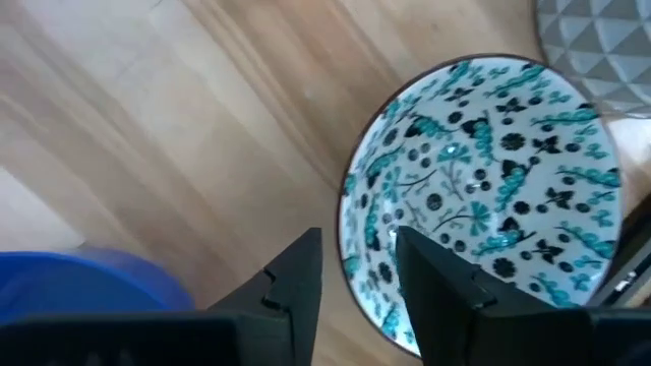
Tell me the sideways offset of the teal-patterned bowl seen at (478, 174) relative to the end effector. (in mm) 67mm right
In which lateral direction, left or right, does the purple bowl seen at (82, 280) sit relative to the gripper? left
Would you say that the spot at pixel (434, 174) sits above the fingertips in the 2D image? yes
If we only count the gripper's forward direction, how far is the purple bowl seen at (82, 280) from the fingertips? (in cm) roughly 2.7cm
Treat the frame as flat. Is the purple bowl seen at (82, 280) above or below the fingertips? below
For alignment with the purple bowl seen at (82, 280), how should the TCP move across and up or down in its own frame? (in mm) 124mm left / 38mm down
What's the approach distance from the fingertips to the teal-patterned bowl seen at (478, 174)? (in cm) roughly 6.8cm
